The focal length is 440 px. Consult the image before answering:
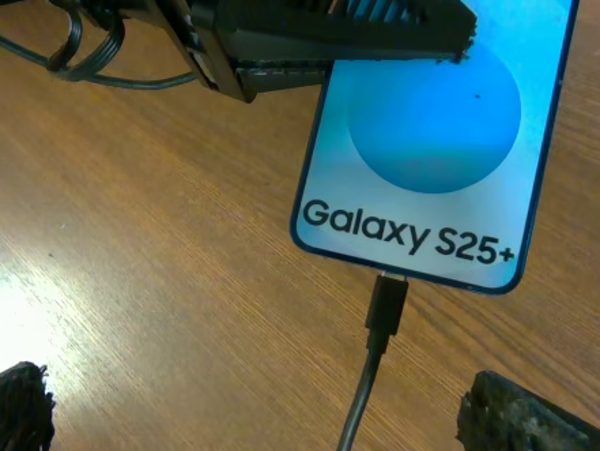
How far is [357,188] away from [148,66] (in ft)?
1.259

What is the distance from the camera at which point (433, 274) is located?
145 mm

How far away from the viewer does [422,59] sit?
152mm

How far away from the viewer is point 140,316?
1.147ft

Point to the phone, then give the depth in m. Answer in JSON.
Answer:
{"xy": [427, 134], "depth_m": 0.149}

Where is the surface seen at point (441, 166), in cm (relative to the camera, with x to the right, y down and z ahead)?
(4.5, -1.9, 14.8)

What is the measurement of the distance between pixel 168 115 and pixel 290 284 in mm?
213

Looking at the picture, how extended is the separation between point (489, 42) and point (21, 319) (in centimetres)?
40.7

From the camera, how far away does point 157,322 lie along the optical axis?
346mm

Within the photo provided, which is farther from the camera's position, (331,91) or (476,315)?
(476,315)

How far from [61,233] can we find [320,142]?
33.8 cm

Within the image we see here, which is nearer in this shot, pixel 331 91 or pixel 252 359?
pixel 331 91

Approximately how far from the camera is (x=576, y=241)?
1.017 feet

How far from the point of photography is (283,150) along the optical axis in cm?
38.1

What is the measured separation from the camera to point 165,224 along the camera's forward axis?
1.237 ft

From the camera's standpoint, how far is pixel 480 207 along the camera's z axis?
0.146 meters

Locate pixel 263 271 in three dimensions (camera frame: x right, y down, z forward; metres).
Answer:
(-0.029, 0.036, 0.344)

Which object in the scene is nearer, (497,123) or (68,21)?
(497,123)
